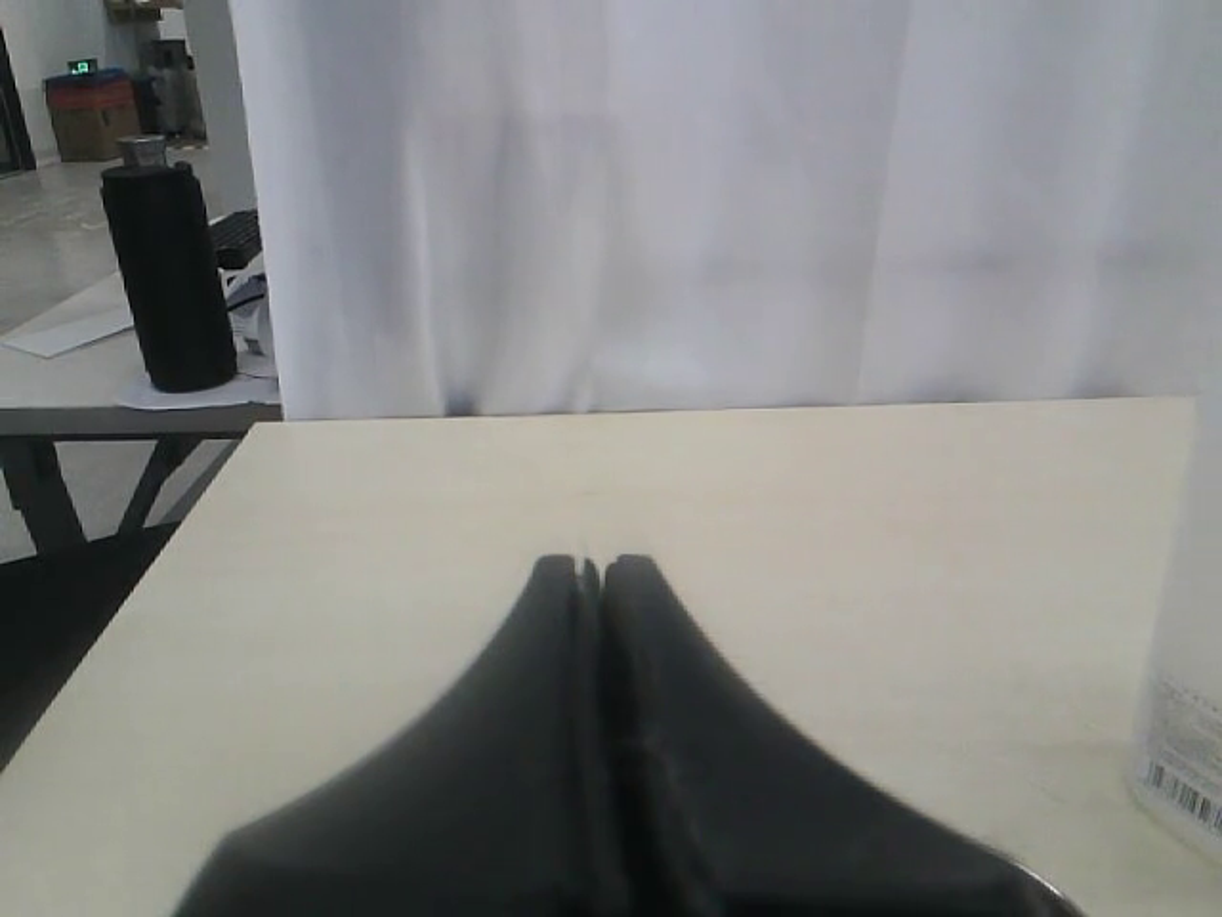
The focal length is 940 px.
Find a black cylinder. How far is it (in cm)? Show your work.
Location: (155, 201)
Edge pixels: (145, 166), (198, 388)
Size in pixels = √((198 - 145)² + (388 - 166)²) = 228 px
Actual size ≈ 17.0 cm
Depth = focal length × actual size / size in pixels = 940 × 17.0 / 228 = 70.1 cm
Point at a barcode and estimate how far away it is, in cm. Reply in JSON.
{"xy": [1169, 784], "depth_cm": 34.4}
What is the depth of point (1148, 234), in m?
0.645
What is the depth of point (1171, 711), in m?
0.339
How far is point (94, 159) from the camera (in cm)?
435.6
